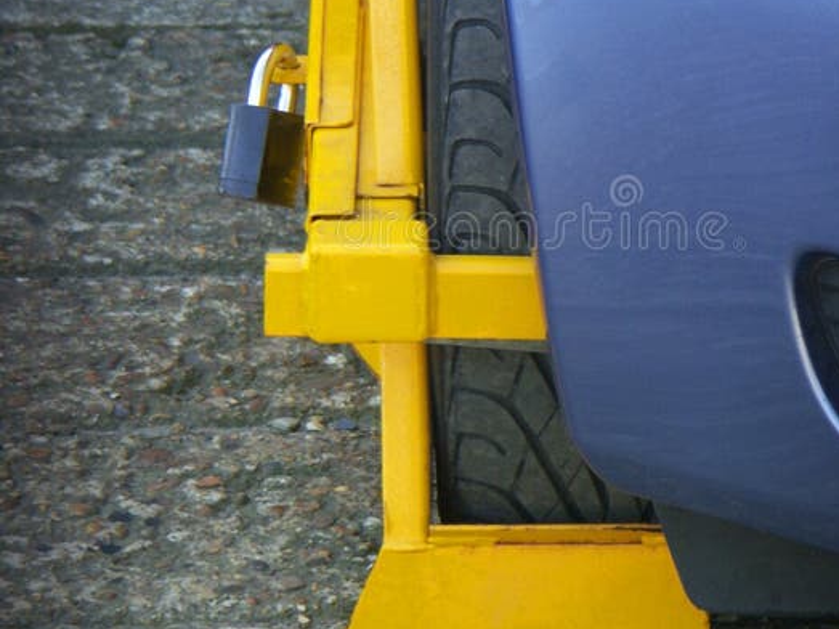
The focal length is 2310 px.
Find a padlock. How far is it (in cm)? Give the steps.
Position in the image: (265, 137)
Opposite edges: (257, 201), (275, 45)
Size in pixels = √((275 - 257)² + (201 - 45)²) = 157 px
Actual size ≈ 9.4 cm
Depth = focal length · actual size / size in pixels = 2310 · 9.4 / 157 = 138.3 cm
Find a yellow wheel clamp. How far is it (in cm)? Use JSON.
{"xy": [409, 296], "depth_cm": 121.8}
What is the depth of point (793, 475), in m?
1.096
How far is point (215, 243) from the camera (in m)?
1.789
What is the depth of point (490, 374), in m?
1.306
